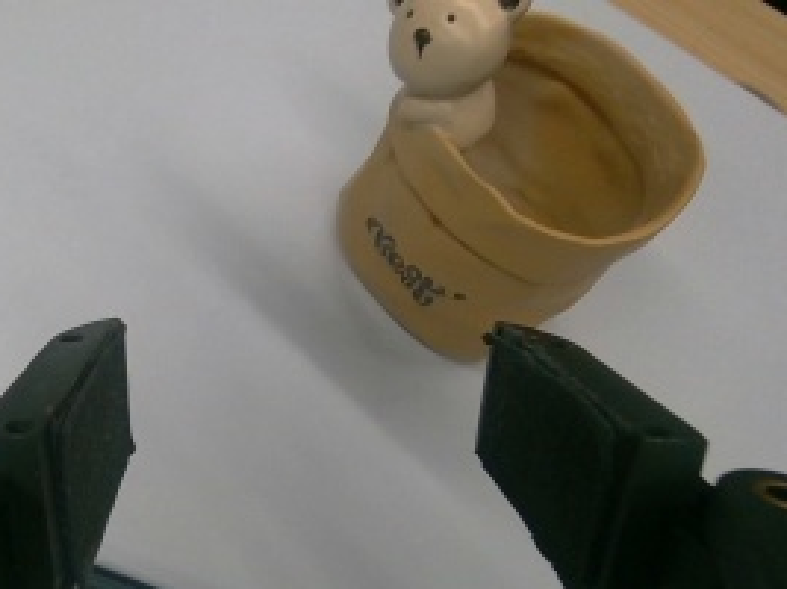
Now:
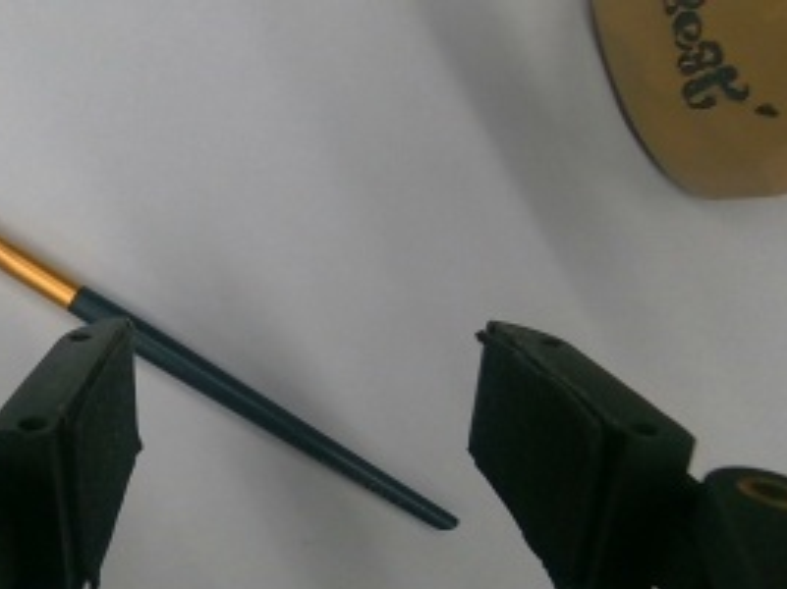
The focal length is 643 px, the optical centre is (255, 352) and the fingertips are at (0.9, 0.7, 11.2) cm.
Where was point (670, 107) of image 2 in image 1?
[412, 308]
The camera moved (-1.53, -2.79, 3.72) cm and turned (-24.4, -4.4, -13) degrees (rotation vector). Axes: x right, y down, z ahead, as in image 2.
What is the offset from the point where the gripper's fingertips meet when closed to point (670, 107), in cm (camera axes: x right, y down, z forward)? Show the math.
Same point in image 1: (412, 308)
Lens distortion: small
Corrected for the turn = (412, 308) rotated by (24.4, 4.4, 13) degrees = (529, 54)
Shift in x = 529 - 670 = -141 px
Pixels from centre = 529 - 255 = 274 px
Depth = (focal length * move right - pixels from centre * move ahead) / shift = (643 * (-1.53) - 274 * 3.72) / (-141) = (-983.79 - 1019.28) / (-141) = -2003.07 / (-141) = 14.2 cm
Right of the camera: about 9.3 cm
Down from the camera: about -5.5 cm
From the fingertips = (right, down, depth) - fingertips = (9.3, -5.5, 14.2) - (0.9, 0.7, 11.2) = (8.4, -6.2, 3.0) cm
If I closed now, would that point be between the fingertips? no
